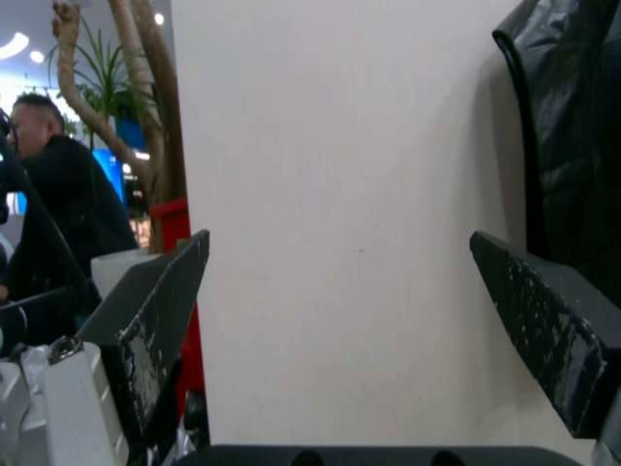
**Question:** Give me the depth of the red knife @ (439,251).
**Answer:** Not in this picture

**Question:** So how far away from us is the point at (213,398) in this picture?
**Answer:** ~525 millimeters

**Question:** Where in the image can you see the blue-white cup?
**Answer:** No blue-white cup visible

